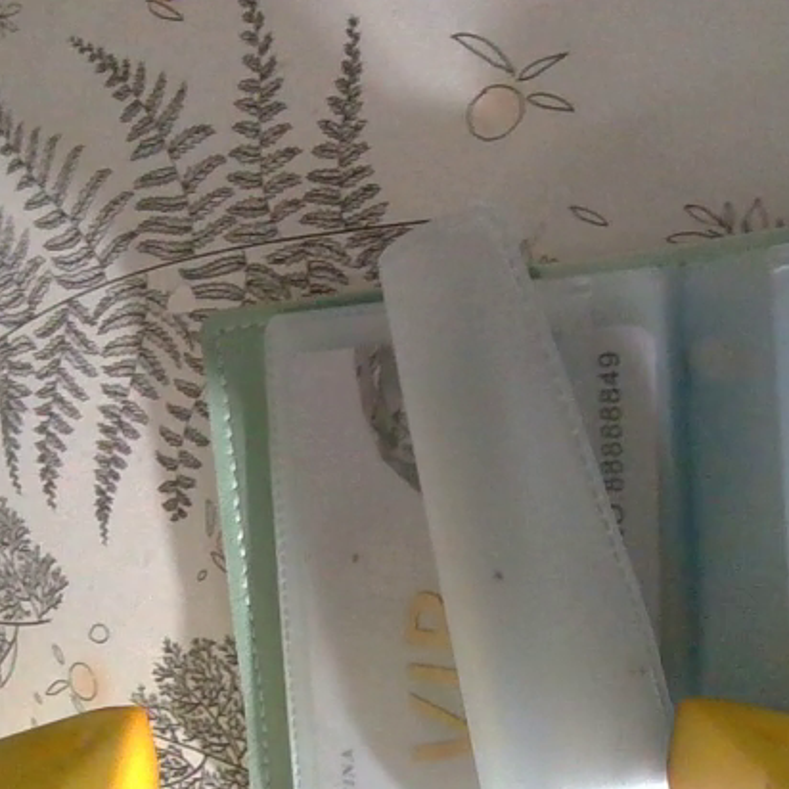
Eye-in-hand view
Prompt: How far would the fingers have to move in a straight line to touch the gold-lettered card at pixel [362, 766] (cm)? Digits only.
Response: 2.9

